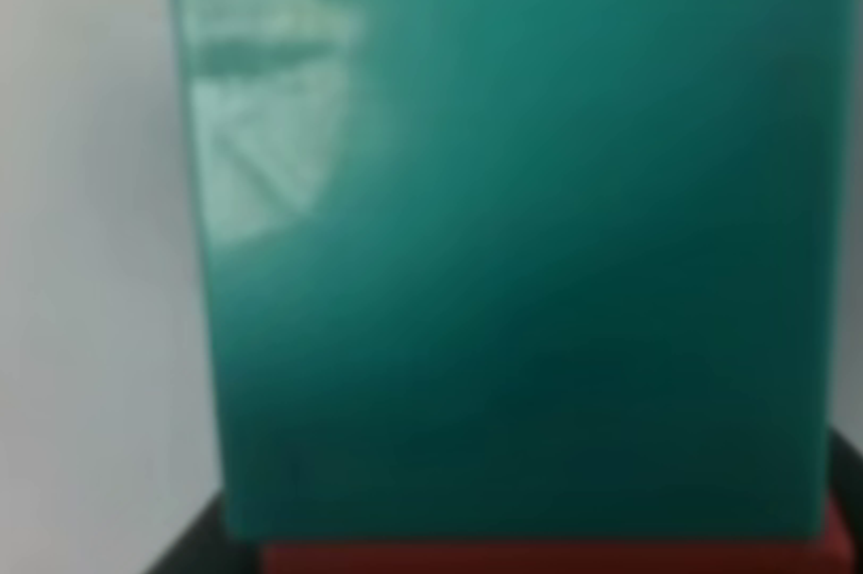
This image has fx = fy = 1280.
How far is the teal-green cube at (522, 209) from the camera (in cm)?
8.4
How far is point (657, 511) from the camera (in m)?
0.092
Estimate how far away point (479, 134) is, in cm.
8.3
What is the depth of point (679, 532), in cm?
9.2
